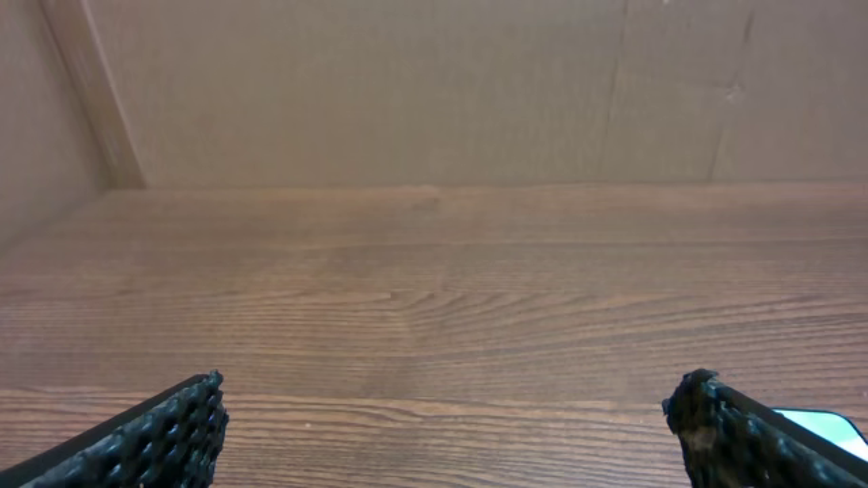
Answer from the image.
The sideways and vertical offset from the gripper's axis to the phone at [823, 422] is 23.5 centimetres right and 13.9 centimetres down.
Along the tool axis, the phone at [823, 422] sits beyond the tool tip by 11.9 centimetres.
